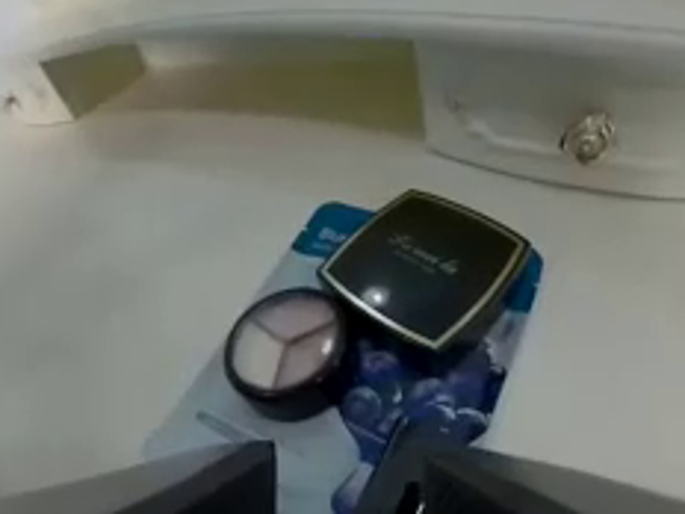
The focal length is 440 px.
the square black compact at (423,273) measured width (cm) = 6.9
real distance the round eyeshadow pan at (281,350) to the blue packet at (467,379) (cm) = 7.0
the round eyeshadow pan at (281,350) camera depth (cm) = 16.4
